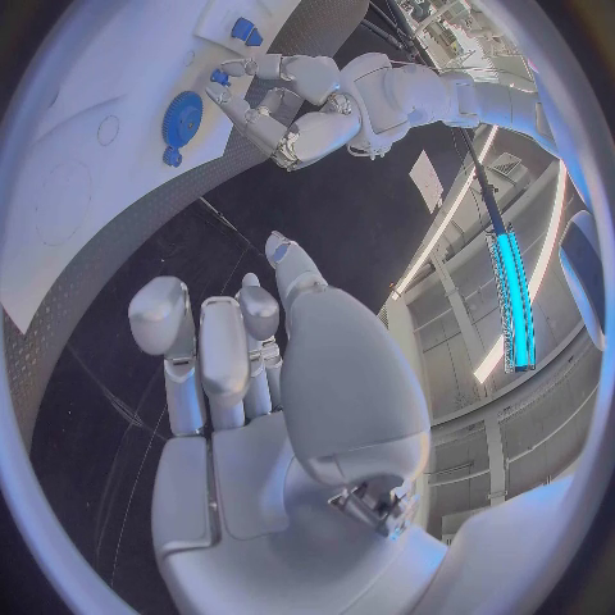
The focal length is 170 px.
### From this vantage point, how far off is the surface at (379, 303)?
113.4 centimeters

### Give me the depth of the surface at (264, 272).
95.7 centimeters

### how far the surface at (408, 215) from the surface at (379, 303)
50.9 centimeters

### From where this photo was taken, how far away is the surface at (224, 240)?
84.8 centimeters

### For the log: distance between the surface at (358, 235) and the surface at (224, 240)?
75.6 centimeters

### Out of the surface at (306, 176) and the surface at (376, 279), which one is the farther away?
the surface at (376, 279)

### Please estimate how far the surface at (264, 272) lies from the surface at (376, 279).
70.7 centimeters

